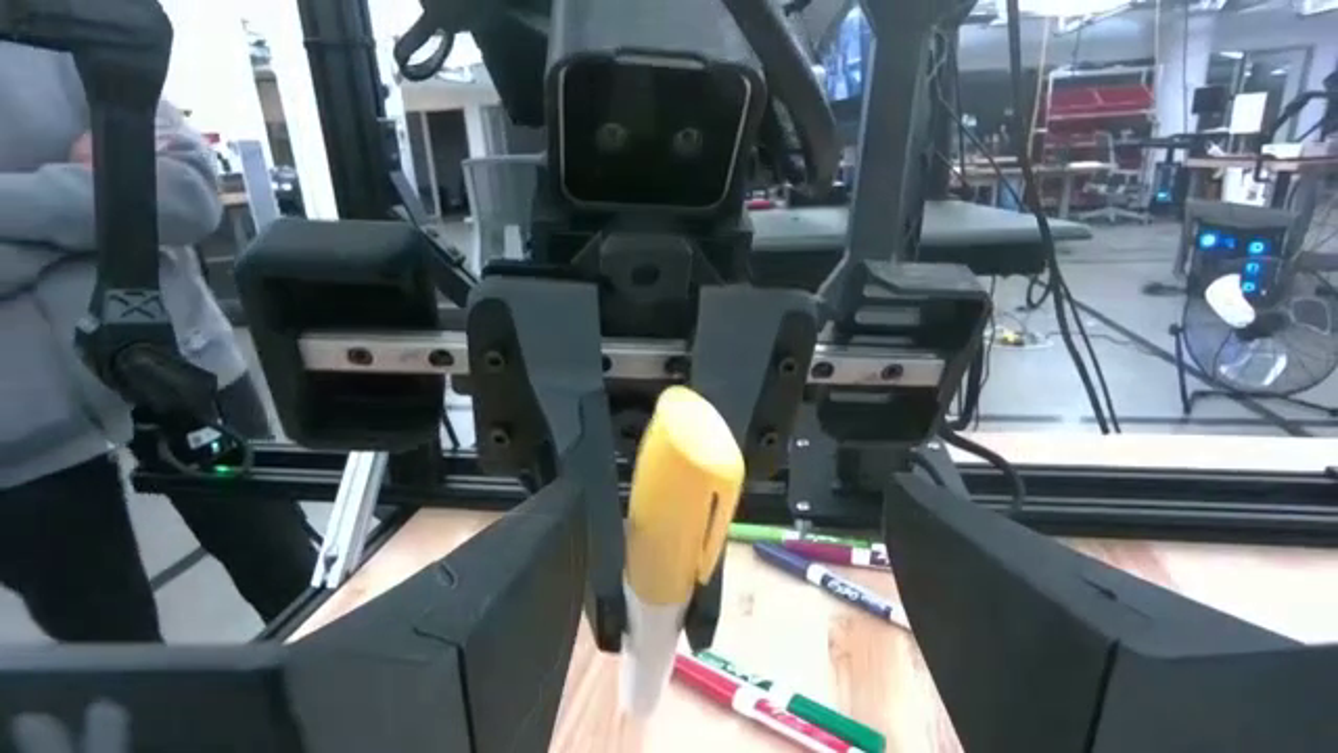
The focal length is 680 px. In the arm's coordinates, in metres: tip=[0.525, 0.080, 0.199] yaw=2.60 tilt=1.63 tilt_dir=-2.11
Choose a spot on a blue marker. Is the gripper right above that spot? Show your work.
Blue marker: at (778, 555)
Where the gripper would land: (732, 583)
Offset right in the picture: about 0.062 m
Offset up in the picture: about 0.298 m
Picture right, in the arm's axes = (cos(yaw), sin(yaw)) = (cos(2.60), sin(2.60)) = (-0.857, 0.516)
Picture up, in the arm's axes = (-sin(yaw), cos(yaw)) = (-0.516, -0.857)
Move = offset right * picture right + offset up * picture up = 0.062 * (-0.857, 0.516) + 0.298 * (-0.516, -0.857) = (-0.207, -0.223) m
Target = tip + move = (0.525, 0.080) + (-0.207, -0.223) = (0.318, -0.143) m
Distance to move = sqrt((-0.207)^2 + (-0.223)^2) = 0.304 m
Lined up (within 0.02 m)? 0.304 >= 0.02, so no
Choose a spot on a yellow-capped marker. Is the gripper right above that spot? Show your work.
Yellow-capped marker: at (690, 457)
Where the gripper would land: (732, 583)
Offset right in the picture: about -0.007 m
Offset up in the picture: about -0.011 m (measured in the arm's xy plane; from this camera angle, the point appears above the landing spot)
Picture right, in the arm's axes = (cos(yaw), sin(yaw)) = (cos(2.60), sin(2.60)) = (-0.857, 0.516)
Picture up, in the arm's axes = (-sin(yaw), cos(yaw)) = (-0.516, -0.857)
Move = offset right * picture right + offset up * picture up = -0.007 * (-0.857, 0.516) + (-0.011) * (-0.516, -0.857) = (0.012, 0.006) m
Target = tip + move = (0.525, 0.080) + (0.012, 0.006) = (0.537, 0.086) m
Distance to move = sqrt(0.012^2 + 0.006^2) = 0.013 m
Lined up (within 0.02 m)? 0.013 < 0.02, so yes
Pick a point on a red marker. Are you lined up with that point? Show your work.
Red marker: at (713, 682)
Where the gripper would land: (732, 583)
Offset right in the picture: about 0.012 m (measured in the arm's xy plane; from this camera angle, the point appears left of the landing spot)
Offset up in the picture: about 0.185 m (measured in the arm's xy plane; from this camera angle, the point appears below the landing spot)
Picture right, in the arm's axes = (cos(yaw), sin(yaw)) = (cos(2.60), sin(2.60)) = (-0.857, 0.516)
Picture up, in the arm's axes = (-sin(yaw), cos(yaw)) = (-0.516, -0.857)
Move = offset right * picture right + offset up * picture up = 0.012 * (-0.857, 0.516) + 0.185 * (-0.516, -0.857) = (-0.106, -0.152) m
Target = tip + move = (0.525, 0.080) + (-0.106, -0.152) = (0.419, -0.072) m
Distance to move = sqrt((-0.106)^2 + (-0.152)^2) = 0.185 m
Lined up (within 0.02 m)? 0.185 >= 0.02, so no
